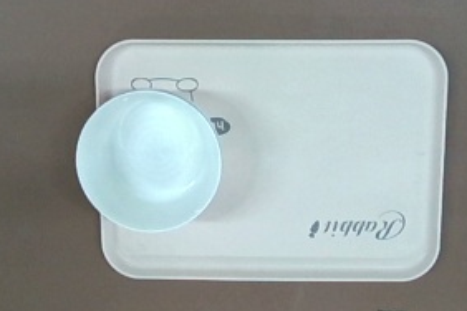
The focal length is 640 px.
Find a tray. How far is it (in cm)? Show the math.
Location: (328, 124)
Opposite edges: (271, 42), (271, 280)
Span in pixels = 280 − 42 = 238 px
Real span ≈ 22.0 cm
Distance = focal length × real span / span in pixels = 640 × 22.0 / 238 = 59.2 cm
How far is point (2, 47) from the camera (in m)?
0.571
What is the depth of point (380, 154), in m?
0.570
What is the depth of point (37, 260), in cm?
60.0
